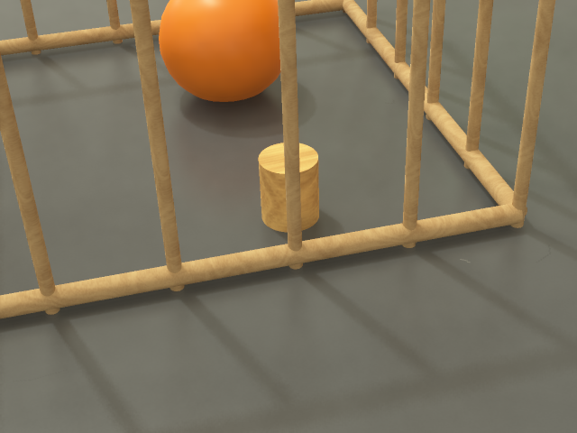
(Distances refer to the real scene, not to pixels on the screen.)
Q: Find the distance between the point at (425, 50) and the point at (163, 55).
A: 19.1 centimetres
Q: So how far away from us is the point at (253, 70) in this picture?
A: 47.8 centimetres
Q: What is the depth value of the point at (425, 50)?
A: 34.3 centimetres
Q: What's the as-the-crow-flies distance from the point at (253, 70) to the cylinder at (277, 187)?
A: 10.5 centimetres
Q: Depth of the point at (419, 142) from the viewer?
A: 36.6 centimetres
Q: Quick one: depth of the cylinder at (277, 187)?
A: 39.6 centimetres
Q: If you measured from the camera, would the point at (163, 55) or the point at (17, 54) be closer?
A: the point at (163, 55)
